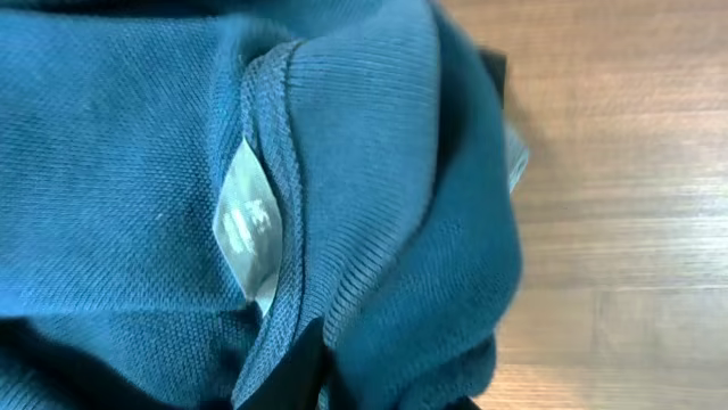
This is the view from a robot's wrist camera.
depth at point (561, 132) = 24.5 cm.
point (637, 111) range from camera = 24.0 cm.
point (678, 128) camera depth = 23.8 cm.
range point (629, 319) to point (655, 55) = 17.5 cm.
